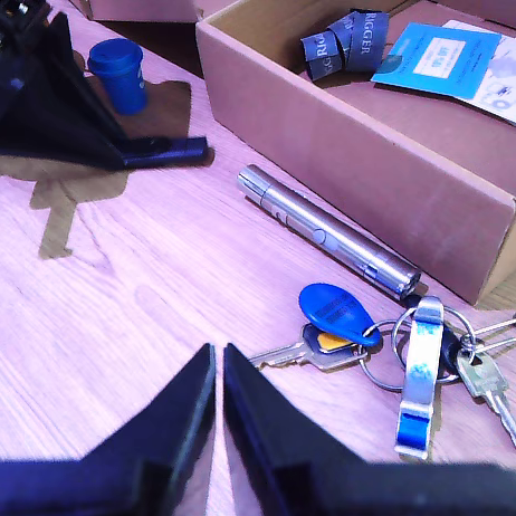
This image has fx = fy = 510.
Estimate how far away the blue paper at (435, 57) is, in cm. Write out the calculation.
Physical size ~ 6.1 cm
Opposite edges: (392, 49), (487, 67)
Size in the image = sqrt((487 - 392)**2 + (67 - 49)**2) = 97 px
Distance = focal length * physical size / size in the image = 510 * 6.1 / 97 = 32.1 cm
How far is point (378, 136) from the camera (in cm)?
21.7
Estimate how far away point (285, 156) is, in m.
0.294
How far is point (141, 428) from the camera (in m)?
0.088
